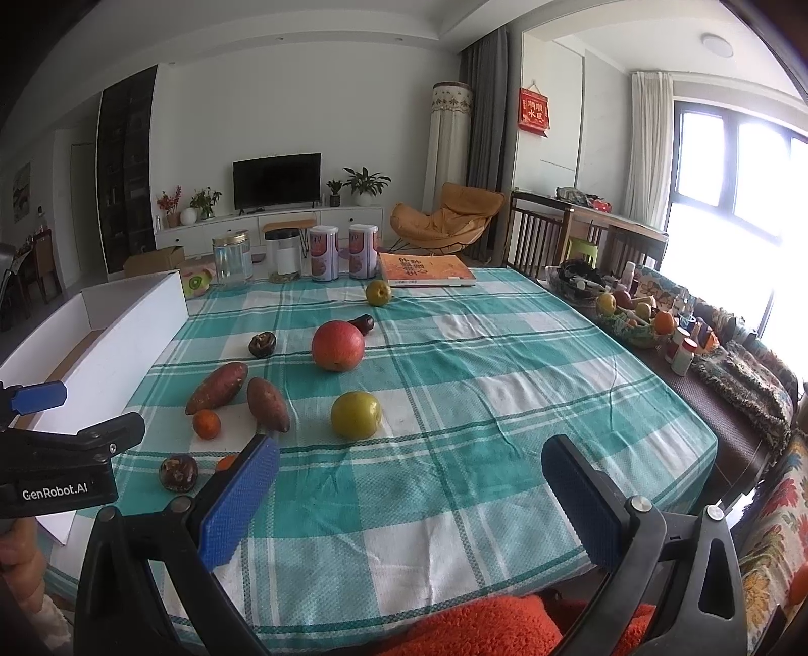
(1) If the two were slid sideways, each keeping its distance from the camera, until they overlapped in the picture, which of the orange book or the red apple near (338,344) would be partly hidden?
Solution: The orange book.
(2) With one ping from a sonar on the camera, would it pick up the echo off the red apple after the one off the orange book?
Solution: No.
